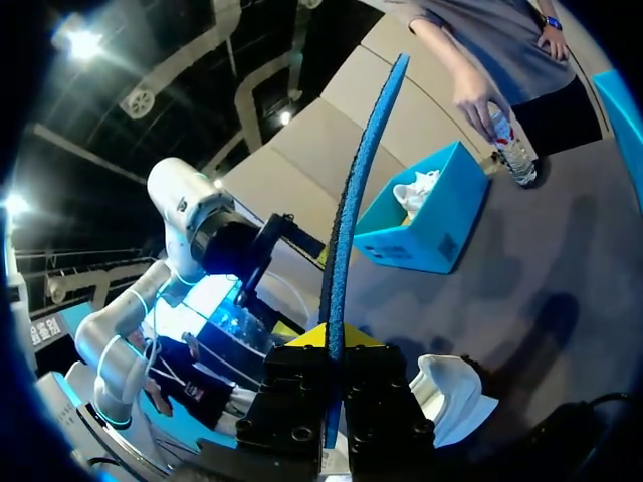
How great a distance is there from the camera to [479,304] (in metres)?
0.27

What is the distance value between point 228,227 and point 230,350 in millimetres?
1979

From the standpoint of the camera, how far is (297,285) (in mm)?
1931

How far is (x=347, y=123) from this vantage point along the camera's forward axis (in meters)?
2.04

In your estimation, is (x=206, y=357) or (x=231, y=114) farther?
(x=231, y=114)

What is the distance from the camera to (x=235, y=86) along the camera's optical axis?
9.809 feet

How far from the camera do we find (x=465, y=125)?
1.57 metres

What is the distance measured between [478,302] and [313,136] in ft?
7.10

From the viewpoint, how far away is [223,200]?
0.27 m

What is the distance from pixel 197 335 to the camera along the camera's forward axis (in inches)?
55.19

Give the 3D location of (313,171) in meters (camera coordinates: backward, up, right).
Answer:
(-2.007, 0.755, -0.218)

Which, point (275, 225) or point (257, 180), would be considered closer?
point (275, 225)

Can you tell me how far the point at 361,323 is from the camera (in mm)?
543

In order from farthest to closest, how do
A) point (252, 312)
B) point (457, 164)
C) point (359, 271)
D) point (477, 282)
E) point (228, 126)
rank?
point (228, 126) > point (359, 271) > point (457, 164) > point (477, 282) > point (252, 312)

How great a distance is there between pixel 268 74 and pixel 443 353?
16.869ft

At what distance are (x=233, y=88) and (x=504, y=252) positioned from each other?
15.795 ft

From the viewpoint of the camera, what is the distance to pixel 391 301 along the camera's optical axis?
0.50 metres

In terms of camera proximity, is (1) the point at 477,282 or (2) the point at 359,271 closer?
(1) the point at 477,282

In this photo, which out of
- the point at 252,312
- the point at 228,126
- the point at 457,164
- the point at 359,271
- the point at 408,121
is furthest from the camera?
the point at 228,126

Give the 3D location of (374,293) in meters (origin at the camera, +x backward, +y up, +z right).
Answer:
(-0.599, -0.136, 0.112)

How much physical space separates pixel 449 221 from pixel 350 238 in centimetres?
37.5

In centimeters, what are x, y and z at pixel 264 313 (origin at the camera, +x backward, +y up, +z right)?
(-24.6, -8.4, -8.9)

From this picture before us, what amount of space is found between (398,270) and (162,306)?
6.067ft
